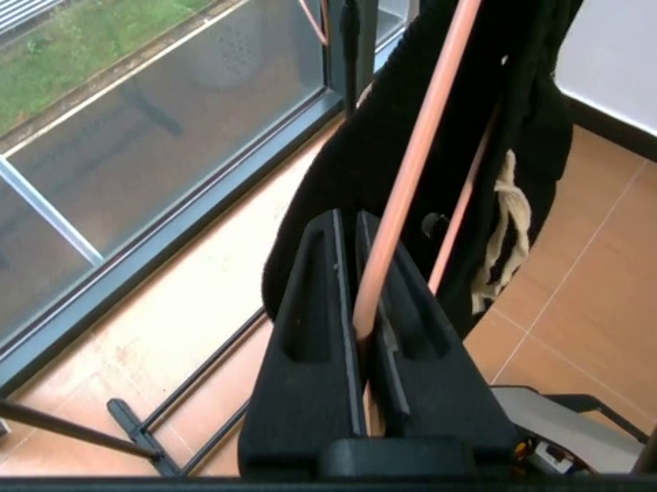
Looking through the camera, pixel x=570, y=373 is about 1.20m away.
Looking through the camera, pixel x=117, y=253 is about 1.33m away.
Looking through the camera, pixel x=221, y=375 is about 1.21m away.
